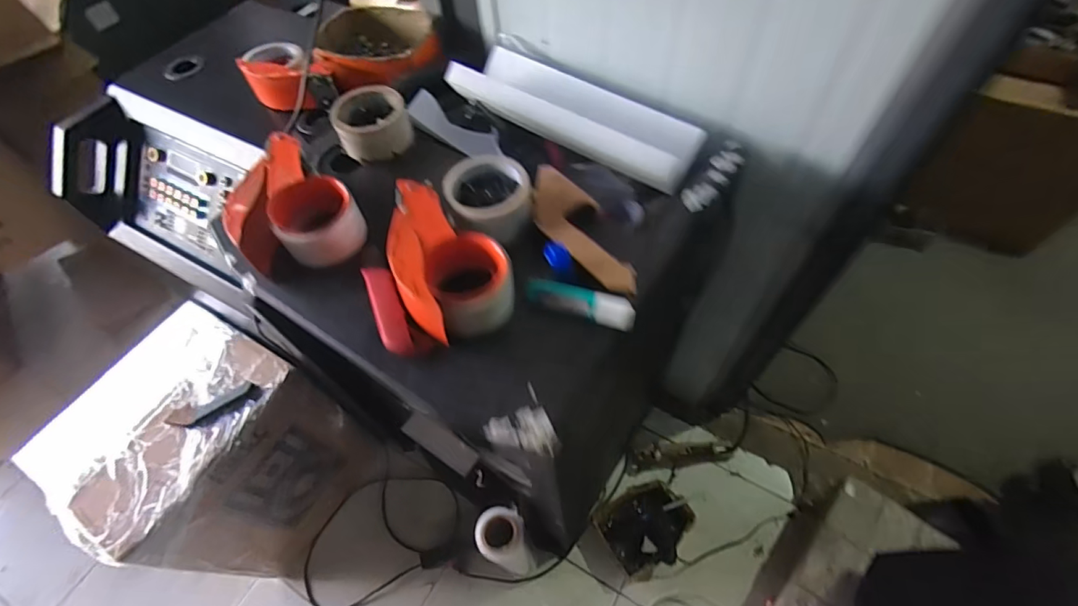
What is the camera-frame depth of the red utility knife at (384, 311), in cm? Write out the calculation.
Opposite edges: (375, 267), (401, 355)
True span across the line of sight ~ 9.2 cm
Apparent span = sqrt((401 - 375)**2 + (355 - 267)**2) = 92 px
Focal length ~ 490 px
Distance = focal length * true span / apparent span = 490 * 9.2 / 92 = 49.0 cm
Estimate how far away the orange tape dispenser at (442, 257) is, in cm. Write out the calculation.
Opposite edges: (389, 225), (507, 322)
True span across the line of sight ~ 15.4 cm
Apparent span = sqrt((507 - 389)**2 + (322 - 225)**2) = 153 px
Distance = focal length * true span / apparent span = 490 * 15.4 / 153 = 49.3 cm
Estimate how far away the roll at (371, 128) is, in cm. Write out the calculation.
Opposite edges: (358, 87), (384, 161)
True span across the line of sight ~ 10.0 cm
Apparent span = sqrt((384 - 358)**2 + (161 - 87)**2) = 78 px
Distance = focal length * true span / apparent span = 490 * 10.0 / 78 = 62.8 cm
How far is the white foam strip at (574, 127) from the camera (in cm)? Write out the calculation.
Opposite edges: (452, 61), (689, 167)
True span across the line of sight ~ 38.2 cm
Apparent span = sqrt((689 - 452)**2 + (167 - 61)**2) = 260 px
Distance = focal length * true span / apparent span = 490 * 38.2 / 260 = 72.0 cm
